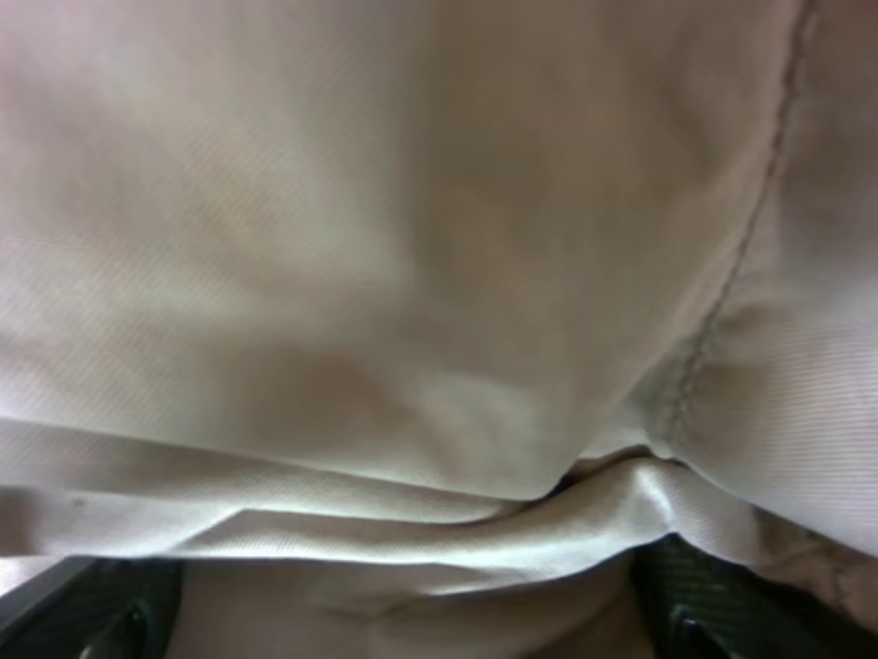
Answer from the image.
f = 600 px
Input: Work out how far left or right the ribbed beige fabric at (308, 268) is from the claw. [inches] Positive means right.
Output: -0.4
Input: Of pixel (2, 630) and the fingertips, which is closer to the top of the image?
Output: the fingertips
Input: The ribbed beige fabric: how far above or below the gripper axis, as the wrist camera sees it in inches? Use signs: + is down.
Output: -1.9
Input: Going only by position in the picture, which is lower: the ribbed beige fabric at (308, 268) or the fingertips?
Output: the fingertips
